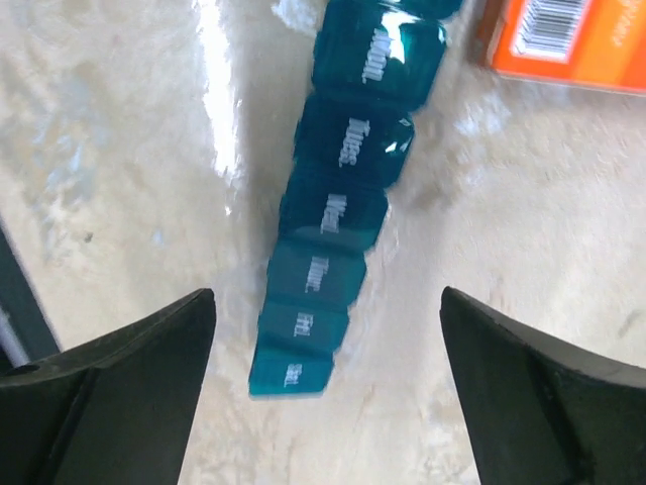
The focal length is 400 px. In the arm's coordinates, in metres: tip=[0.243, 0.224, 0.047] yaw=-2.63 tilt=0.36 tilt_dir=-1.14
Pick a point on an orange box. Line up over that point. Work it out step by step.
Orange box: pixel (588, 42)
Where the gripper would land: (326, 269)
Gap right in the picture ~ 0.081 m
Gap up in the picture ~ 0.084 m
Picture right, in the arm's axes = (cos(yaw), sin(yaw)) = (cos(-2.63), sin(-2.63)) = (-0.872, -0.490)
Picture up, in the arm's axes = (-sin(yaw), cos(yaw)) = (0.490, -0.872)
Move = gap right * picture right + gap up * picture up = 0.081 * (-0.872, -0.490) + 0.084 * (0.490, -0.872) = (-0.029, -0.113) m
Target = tip + move = (0.243, 0.224) + (-0.029, -0.113) = (0.214, 0.111) m
Length of the move = sqrt((-0.029)**2 + (-0.113)**2) = 0.117 m
Already lined up (within 0.02 m)? 0.117 >= 0.02, so no
